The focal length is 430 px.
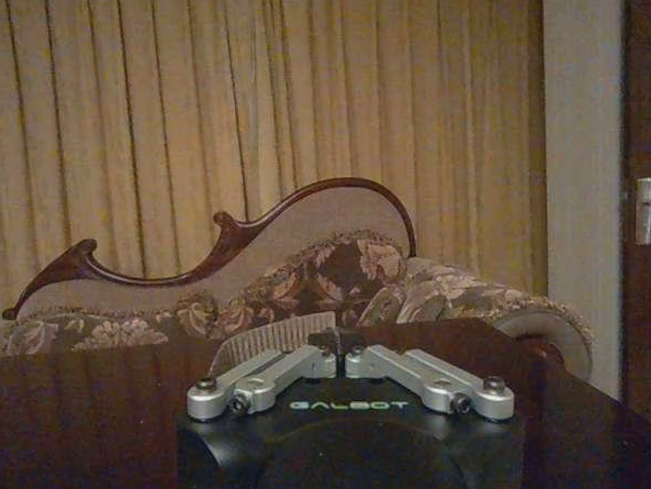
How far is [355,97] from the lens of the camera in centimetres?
233.2

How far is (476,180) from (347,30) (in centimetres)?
109.4

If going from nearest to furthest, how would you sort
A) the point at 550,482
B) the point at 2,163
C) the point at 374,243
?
the point at 550,482
the point at 374,243
the point at 2,163

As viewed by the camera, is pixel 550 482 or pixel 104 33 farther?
pixel 104 33

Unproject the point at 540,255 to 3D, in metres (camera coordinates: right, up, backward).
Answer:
(1.260, -0.065, -2.541)

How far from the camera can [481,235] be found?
2479 mm

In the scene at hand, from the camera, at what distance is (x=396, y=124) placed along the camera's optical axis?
7.787 ft

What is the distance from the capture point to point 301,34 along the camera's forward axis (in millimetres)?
2261

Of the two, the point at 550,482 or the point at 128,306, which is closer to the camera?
the point at 550,482

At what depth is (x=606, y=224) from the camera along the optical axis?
1.727 m

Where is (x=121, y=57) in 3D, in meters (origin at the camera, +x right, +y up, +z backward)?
(-1.044, 0.955, -2.143)

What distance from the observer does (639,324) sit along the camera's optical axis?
1608 millimetres

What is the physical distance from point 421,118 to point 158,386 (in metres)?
2.209

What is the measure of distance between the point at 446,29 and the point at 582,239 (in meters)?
1.341

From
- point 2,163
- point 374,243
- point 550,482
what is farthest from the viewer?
point 2,163

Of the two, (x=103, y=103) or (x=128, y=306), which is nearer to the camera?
(x=128, y=306)

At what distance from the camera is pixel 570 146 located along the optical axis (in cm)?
190.2

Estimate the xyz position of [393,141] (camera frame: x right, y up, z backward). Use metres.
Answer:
(0.375, 0.571, -2.380)

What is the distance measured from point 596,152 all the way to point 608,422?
5.585 ft

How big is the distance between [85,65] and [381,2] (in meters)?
1.585

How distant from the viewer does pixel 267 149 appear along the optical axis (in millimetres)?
2268

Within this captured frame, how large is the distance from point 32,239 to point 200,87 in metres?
1.187

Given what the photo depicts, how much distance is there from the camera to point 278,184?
2289mm
